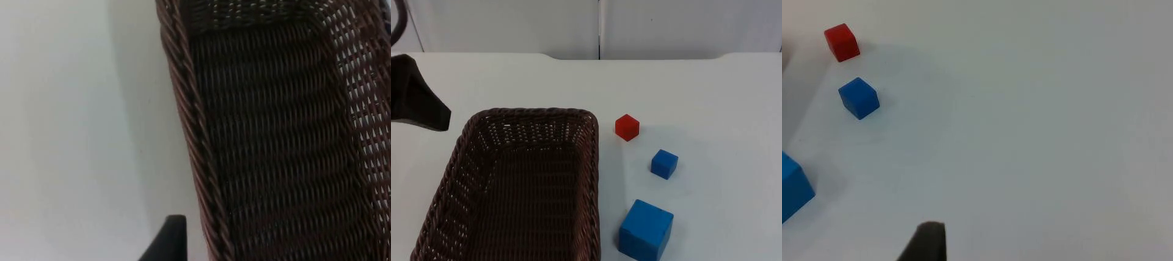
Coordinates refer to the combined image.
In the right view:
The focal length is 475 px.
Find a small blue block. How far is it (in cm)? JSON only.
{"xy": [858, 97], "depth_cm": 50.3}
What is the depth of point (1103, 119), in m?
0.51
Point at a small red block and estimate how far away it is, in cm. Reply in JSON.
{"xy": [841, 42], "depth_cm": 56.0}
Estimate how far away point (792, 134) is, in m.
0.51
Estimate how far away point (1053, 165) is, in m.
0.47
